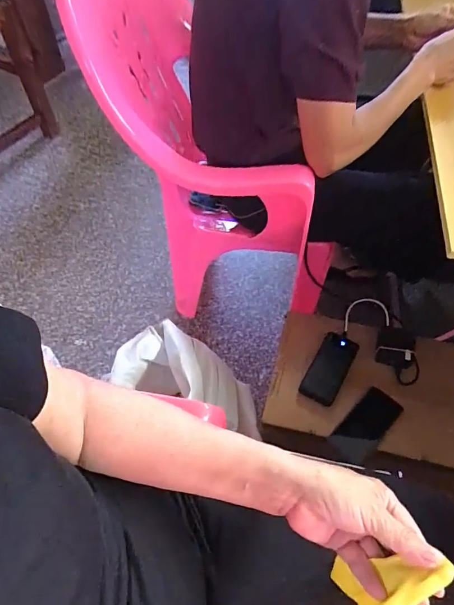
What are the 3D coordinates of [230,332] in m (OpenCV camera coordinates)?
(0.010, 0.092, 1.075)

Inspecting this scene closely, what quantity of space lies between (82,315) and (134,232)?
0.35 m

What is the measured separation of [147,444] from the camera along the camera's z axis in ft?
1.09

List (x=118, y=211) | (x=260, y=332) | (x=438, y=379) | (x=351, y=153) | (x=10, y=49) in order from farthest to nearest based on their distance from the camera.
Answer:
1. (x=10, y=49)
2. (x=118, y=211)
3. (x=260, y=332)
4. (x=438, y=379)
5. (x=351, y=153)

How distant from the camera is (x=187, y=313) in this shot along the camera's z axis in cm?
110.9

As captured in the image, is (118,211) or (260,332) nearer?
(260,332)

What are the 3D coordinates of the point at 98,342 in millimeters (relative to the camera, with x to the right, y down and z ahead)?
(-353, 119, 1064)

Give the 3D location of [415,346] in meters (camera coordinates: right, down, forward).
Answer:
(0.398, 0.099, 0.812)

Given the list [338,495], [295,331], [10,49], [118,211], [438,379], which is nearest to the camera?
[338,495]

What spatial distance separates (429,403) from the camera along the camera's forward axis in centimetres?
73.5

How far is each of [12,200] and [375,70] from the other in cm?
121.6

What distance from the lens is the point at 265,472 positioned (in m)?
0.31

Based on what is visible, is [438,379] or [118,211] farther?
[118,211]

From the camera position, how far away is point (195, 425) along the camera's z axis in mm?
344

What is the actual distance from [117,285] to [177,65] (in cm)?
57.7

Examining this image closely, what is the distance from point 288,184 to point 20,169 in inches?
50.75

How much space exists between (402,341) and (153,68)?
757mm

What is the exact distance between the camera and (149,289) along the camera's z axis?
117.5cm

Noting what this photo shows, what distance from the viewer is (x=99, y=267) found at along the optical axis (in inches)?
48.81

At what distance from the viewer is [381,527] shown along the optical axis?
0.920 ft

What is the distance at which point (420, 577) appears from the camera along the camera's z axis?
26.6 centimetres

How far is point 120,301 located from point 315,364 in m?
0.61
